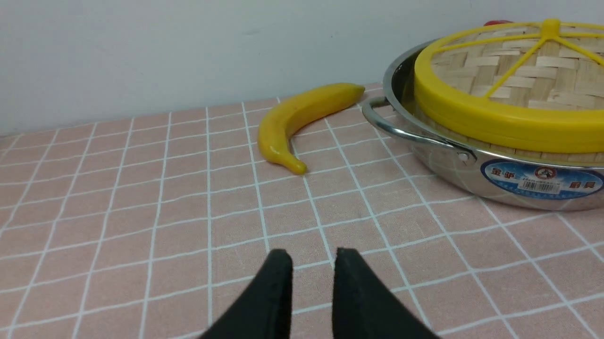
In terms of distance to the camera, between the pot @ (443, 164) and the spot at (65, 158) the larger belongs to the spot at (65, 158).
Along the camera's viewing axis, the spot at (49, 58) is 0.49 m out.
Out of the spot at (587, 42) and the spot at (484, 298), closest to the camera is the spot at (484, 298).
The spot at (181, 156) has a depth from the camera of 0.46 m.
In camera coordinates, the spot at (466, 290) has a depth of 0.30 m.
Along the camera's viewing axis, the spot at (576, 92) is 0.31 m out.
